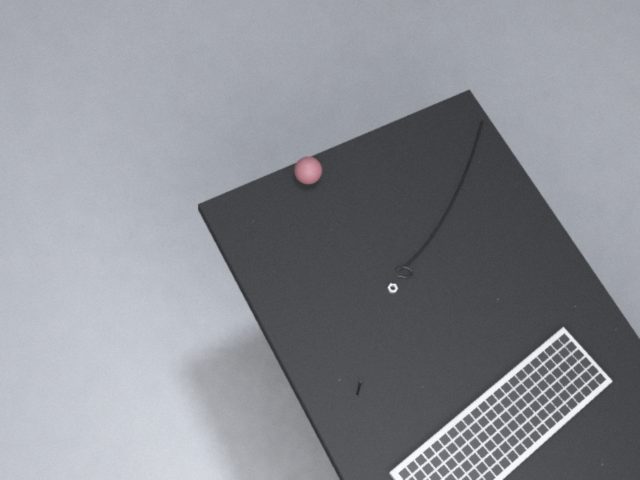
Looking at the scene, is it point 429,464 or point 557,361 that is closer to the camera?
point 429,464

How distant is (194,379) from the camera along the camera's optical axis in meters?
2.334

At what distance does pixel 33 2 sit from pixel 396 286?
1791 mm

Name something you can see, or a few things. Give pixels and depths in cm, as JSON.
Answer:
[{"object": "ball", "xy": [308, 170], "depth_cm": 164.4}]

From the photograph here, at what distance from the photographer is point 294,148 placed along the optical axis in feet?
8.706

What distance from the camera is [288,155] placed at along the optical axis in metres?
2.642

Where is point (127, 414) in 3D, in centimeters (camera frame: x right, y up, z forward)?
(-51.0, -46.3, 227.8)

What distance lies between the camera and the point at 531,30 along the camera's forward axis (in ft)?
9.626

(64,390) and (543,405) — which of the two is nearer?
(543,405)

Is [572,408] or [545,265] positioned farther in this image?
[545,265]

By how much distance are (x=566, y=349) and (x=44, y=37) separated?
6.364 feet

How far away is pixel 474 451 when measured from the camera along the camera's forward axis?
149.7 cm

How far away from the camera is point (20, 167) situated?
99.72 inches

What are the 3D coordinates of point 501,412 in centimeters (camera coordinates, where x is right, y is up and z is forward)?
(32.3, -30.7, 152.7)

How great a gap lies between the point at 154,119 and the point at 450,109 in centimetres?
115.9

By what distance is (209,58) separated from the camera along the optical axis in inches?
108.43

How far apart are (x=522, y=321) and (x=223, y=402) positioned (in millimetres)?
989

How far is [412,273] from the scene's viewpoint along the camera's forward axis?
64.18 inches
